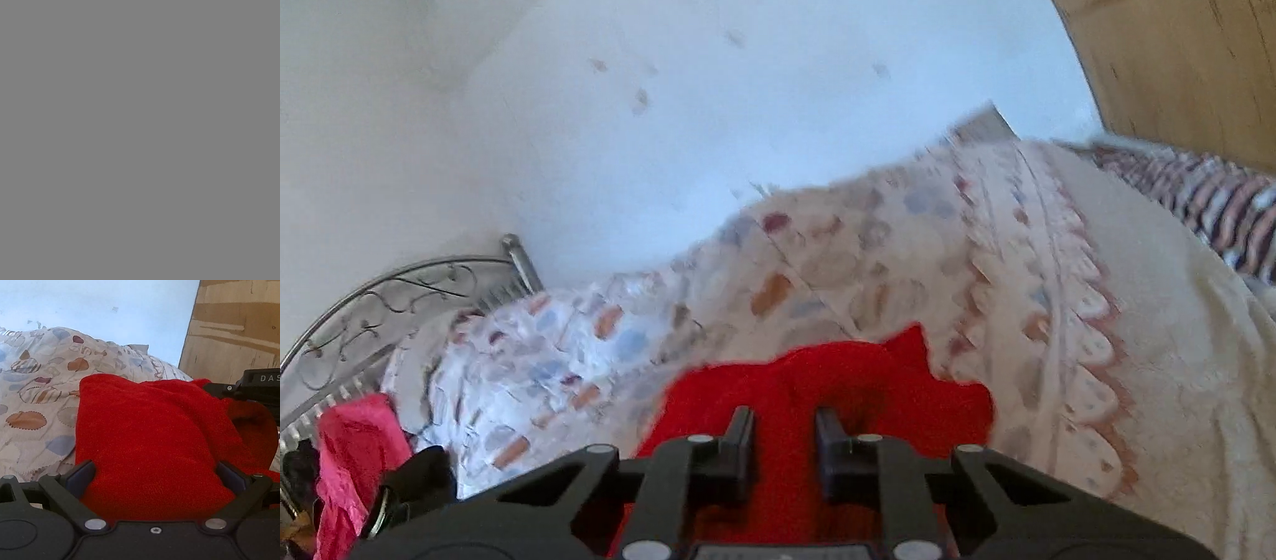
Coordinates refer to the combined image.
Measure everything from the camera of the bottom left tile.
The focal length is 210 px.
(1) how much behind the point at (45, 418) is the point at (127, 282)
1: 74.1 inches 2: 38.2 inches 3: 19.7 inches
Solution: 2
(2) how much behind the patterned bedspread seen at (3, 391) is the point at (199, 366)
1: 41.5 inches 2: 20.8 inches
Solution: 1
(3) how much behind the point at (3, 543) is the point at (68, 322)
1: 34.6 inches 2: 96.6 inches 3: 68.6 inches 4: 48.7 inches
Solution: 4
